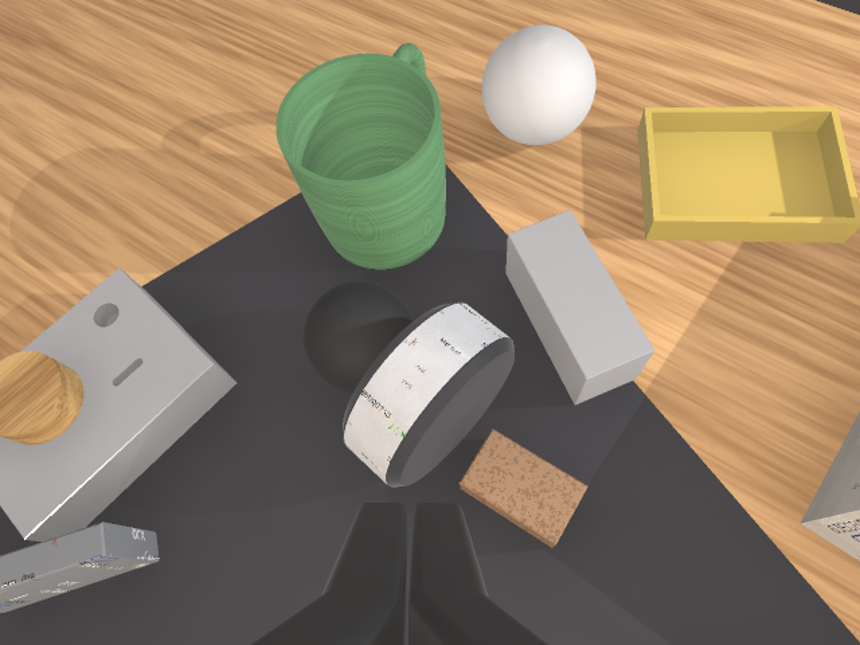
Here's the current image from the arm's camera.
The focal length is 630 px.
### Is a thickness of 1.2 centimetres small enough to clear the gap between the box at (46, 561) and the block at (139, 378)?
No.

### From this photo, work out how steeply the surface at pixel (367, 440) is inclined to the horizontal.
57°.

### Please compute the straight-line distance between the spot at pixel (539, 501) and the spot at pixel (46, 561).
21.4 centimetres.

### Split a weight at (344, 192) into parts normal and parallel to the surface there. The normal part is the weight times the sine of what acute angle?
0°.

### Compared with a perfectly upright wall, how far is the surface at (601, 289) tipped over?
90°.

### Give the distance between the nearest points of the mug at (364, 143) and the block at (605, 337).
4.3 centimetres.

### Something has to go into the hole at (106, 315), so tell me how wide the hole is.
1.4 centimetres.

